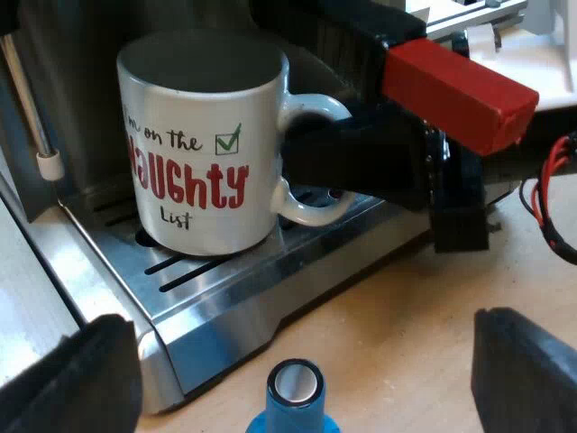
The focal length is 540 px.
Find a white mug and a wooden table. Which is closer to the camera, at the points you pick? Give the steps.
White mug: pixel (203, 153), depth ~ 24.9 cm
Wooden table: pixel (406, 298), depth ~ 35.6 cm
Comparison: 24.9 < 35.6
Answer: white mug
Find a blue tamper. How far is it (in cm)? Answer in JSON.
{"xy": [295, 397], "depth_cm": 22.4}
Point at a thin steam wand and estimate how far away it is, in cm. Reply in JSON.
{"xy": [36, 117], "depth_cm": 28.7}
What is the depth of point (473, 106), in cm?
15.8
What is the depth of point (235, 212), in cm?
27.7
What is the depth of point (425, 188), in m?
0.224
